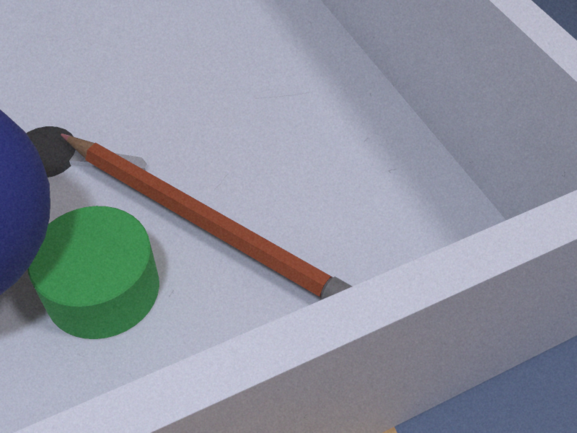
Distance (the cylinder at 96,272, the pencil at 210,219) - 5 cm
less depth (pixel 239,156 vs the cylinder at 96,272) - The cylinder at 96,272
closer to camera (pixel 141,366 vs pixel 519,224) - Pixel 519,224
direct distance pixel 53,257–pixel 519,224 - 14 cm
the pencil at 210,219 distance from viewpoint - 25 cm
